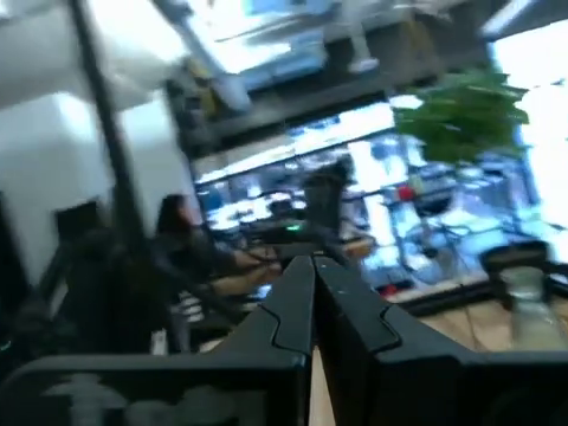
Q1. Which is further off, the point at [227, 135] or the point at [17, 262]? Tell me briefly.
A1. The point at [227, 135] is farther.

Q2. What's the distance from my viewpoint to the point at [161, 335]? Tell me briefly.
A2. Roughly 79 centimetres from the viewpoint.

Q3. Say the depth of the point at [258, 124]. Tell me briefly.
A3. The point at [258, 124] sits about 401 centimetres away.

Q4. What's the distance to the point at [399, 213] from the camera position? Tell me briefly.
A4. The point at [399, 213] sits about 380 centimetres away.

